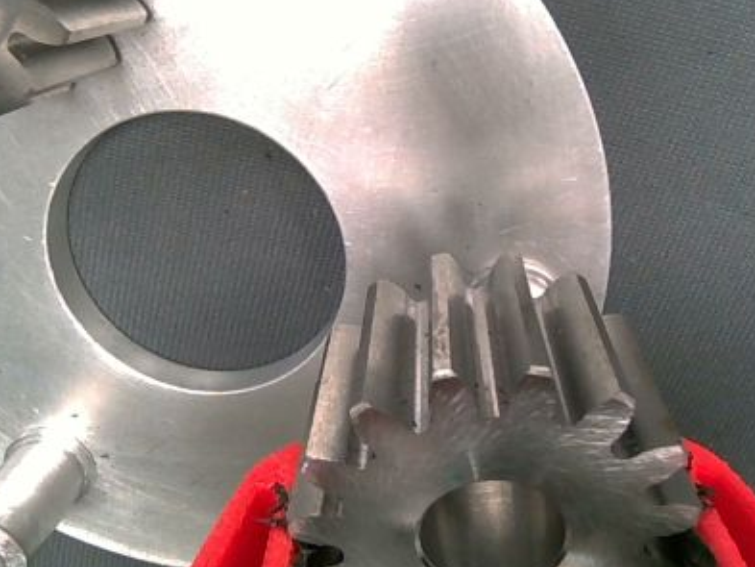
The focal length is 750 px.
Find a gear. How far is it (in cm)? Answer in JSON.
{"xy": [487, 454], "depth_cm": 7.2}
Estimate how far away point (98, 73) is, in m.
0.11
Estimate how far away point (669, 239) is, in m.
0.12
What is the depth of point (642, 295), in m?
0.13
